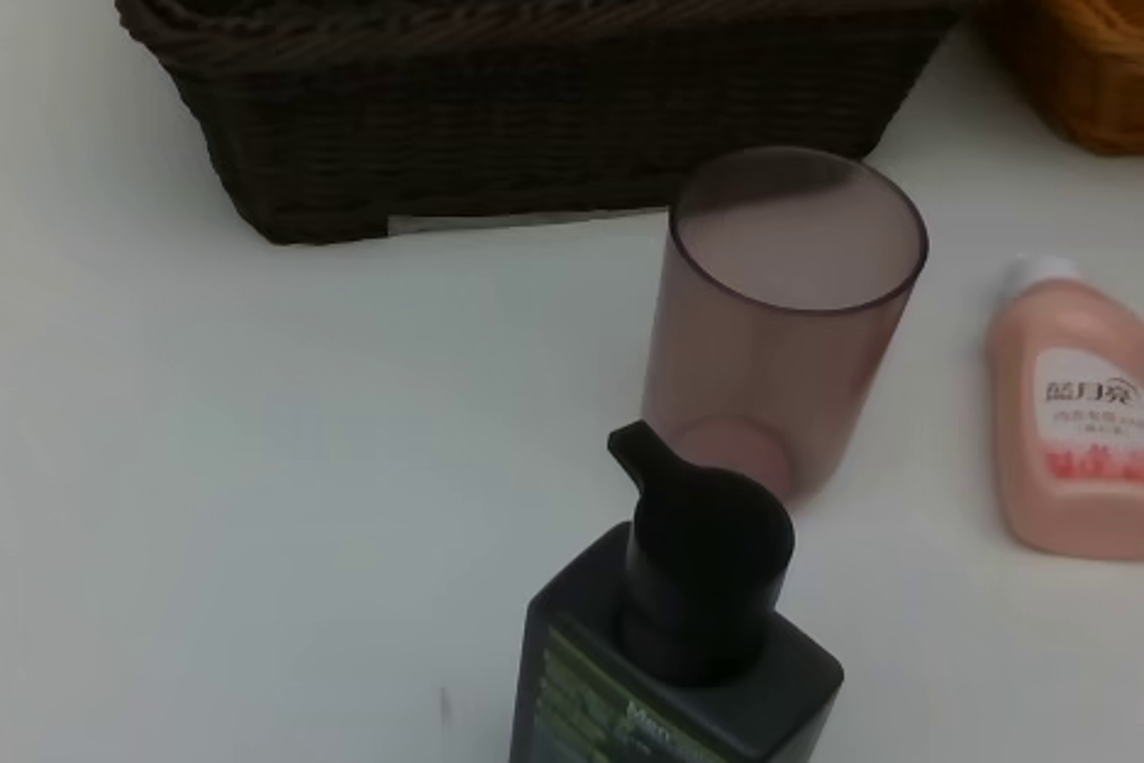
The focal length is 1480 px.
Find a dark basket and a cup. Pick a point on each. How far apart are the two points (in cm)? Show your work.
Dark basket: pixel (554, 93), depth ≈ 51.3 cm
Cup: pixel (786, 315), depth ≈ 40.6 cm
Difference across the image ≈ 10.6 cm
Depth difference = 51.3 − 40.6 = 10.7 cm
Total distance = √(difference across the image² + depth difference²) = √(10.6² + 10.7²) = 15.1 cm
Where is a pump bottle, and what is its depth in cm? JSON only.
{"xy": [664, 727], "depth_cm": 32.2}
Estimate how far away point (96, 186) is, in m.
0.591
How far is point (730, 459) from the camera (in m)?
0.465
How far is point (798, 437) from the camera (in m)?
0.454
